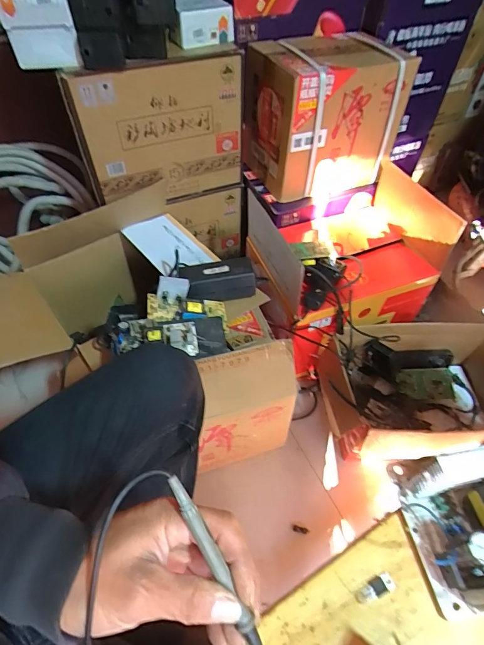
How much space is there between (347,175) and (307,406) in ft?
1.980

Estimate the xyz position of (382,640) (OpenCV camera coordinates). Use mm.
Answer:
(97, 219, 254)

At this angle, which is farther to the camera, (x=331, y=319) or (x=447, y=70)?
(x=447, y=70)

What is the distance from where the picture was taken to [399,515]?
30.3cm

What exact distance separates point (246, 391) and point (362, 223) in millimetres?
604

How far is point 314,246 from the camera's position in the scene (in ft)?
2.747

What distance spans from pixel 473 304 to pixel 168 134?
997 mm

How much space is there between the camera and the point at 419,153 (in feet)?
4.135

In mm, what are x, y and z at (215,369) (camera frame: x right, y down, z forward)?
(-42, 77, 601)

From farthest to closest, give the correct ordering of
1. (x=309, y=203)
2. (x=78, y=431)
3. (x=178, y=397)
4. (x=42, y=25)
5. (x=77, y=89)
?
(x=309, y=203) → (x=77, y=89) → (x=42, y=25) → (x=178, y=397) → (x=78, y=431)

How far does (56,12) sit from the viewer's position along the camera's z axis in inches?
24.36

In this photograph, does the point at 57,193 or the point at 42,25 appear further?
the point at 57,193

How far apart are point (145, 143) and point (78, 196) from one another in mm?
392

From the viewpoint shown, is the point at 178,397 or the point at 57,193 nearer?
the point at 178,397

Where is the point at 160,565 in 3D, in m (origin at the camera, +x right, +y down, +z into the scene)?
(-0.051, 0.153, 0.233)

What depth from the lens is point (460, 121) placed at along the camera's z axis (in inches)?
51.11

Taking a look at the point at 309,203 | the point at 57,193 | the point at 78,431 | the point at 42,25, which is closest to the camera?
the point at 78,431

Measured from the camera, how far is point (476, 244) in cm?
105.5

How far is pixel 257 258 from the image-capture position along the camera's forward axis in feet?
2.991

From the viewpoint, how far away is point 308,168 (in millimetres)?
912

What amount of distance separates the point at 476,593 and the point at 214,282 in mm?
589

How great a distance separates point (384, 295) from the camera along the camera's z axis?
0.841 metres

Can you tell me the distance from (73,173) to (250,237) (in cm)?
65.0
